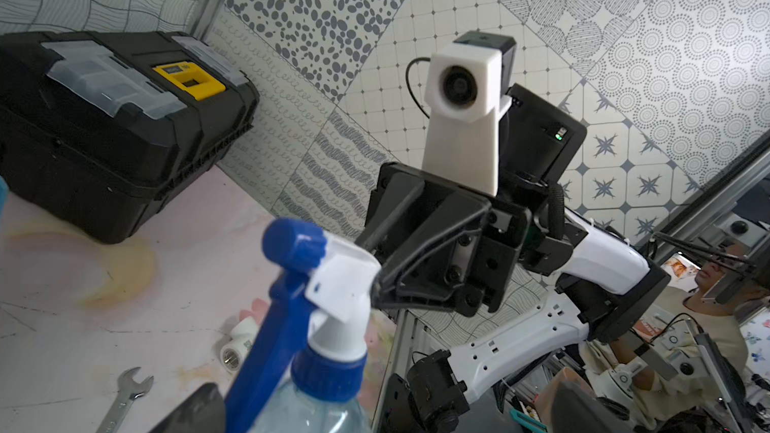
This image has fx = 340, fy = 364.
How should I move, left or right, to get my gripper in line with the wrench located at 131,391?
Left, no doubt.
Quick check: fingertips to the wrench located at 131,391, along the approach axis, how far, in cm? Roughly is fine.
Something like 18 cm.
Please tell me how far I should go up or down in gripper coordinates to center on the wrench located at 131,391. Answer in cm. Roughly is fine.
It's 24 cm down in the gripper's frame.
